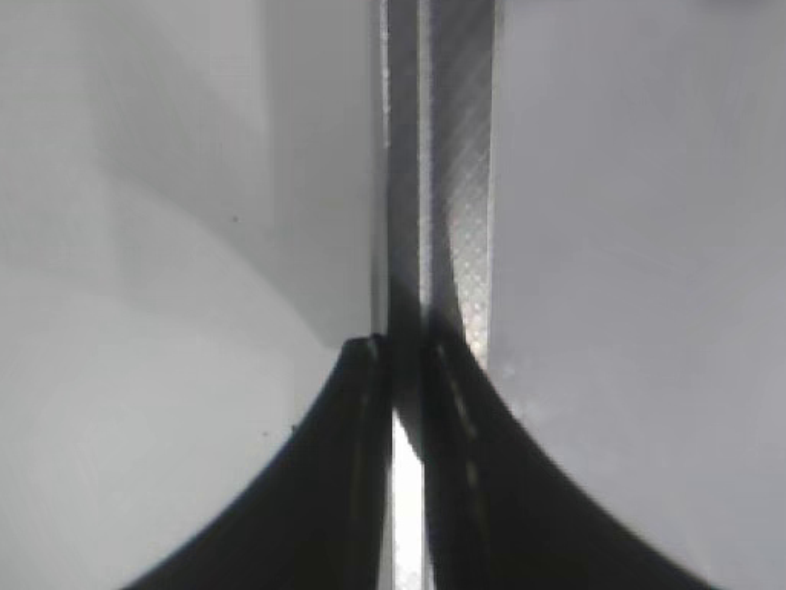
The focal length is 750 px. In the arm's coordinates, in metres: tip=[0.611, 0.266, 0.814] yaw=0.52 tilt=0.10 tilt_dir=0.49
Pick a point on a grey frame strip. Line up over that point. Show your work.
Grey frame strip: at (440, 85)
Where the gripper would land: (404, 393)
Gap right in the image ≈ 0.004 m
Gap up in the image ≈ 0.053 m
Image right, in the arm's axes = (cos(yaw), sin(yaw)) = (cos(0.52), sin(0.52)) = (0.868, 0.497)
Image up, in the arm's axes = (-sin(yaw), cos(yaw)) = (-0.497, 0.868)
Move = gap right · image right + gap up · image up = 0.004 · (0.868, 0.497) + 0.053 · (-0.497, 0.868) = (-0.023, 0.048) m
New position = tip + move = (0.611, 0.266) + (-0.023, 0.048) = (0.588, 0.314) m
Distance to move = √((-0.023)² + 0.048²) = 0.053 m
Lined up before the move (within 0.02 m)? 0.053 ≥ 0.02, so no
